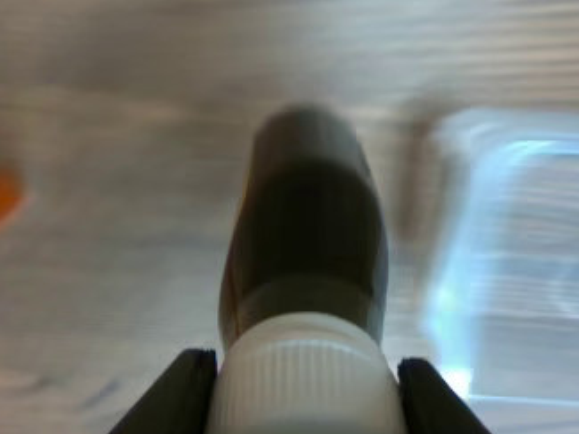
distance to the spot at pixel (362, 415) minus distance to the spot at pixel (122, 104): -200 mm
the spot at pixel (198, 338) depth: 321 mm
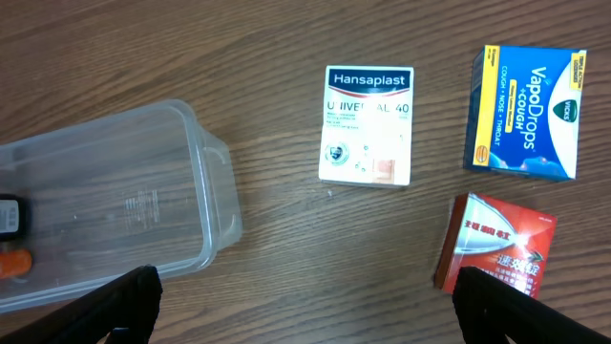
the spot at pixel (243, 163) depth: 329 mm
